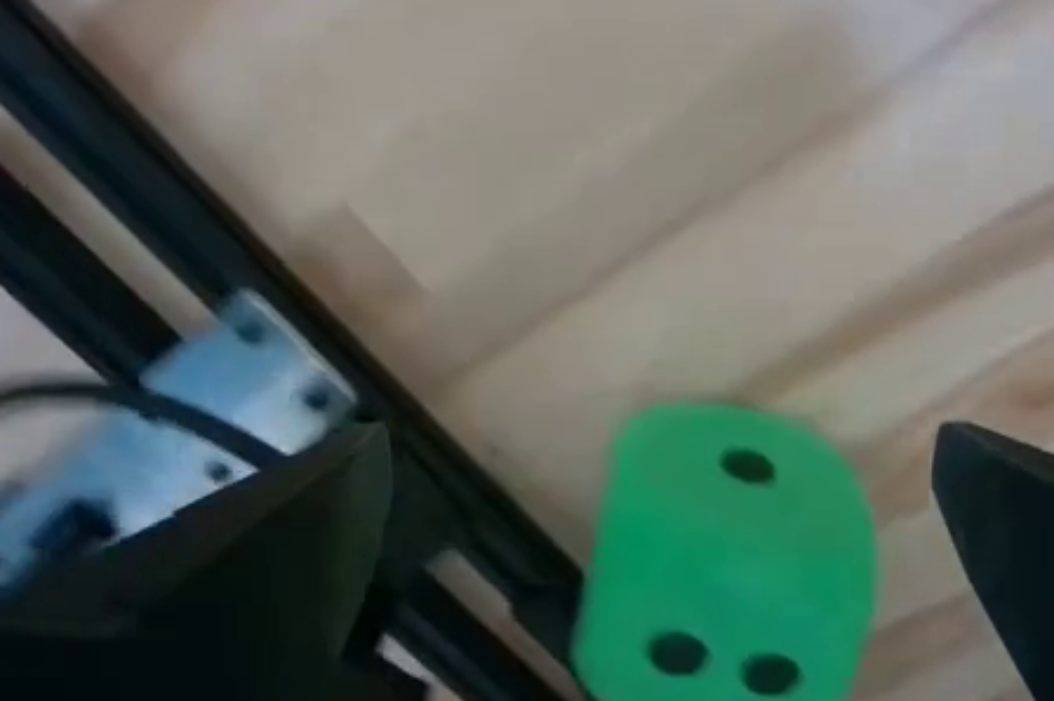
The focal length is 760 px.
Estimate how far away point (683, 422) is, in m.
0.255
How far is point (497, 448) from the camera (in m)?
0.291
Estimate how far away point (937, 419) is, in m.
0.267
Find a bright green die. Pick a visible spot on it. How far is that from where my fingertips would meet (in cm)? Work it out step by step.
Where the fingertips would meet: pixel (667, 450), depth ≈ 11.0 cm
Bright green die: pixel (735, 568), depth ≈ 20.3 cm
Forward = object depth − fingertip depth = 20.3 − 11.0 = 9.3 cm
Right of the fingertips ≈ 2.7 cm
Down from the fingertips ≈ 4.8 cm
Total distance = √(forward² + right² + down²) = √(9.3² + 2.7² + 4.8²) = 10.8 cm
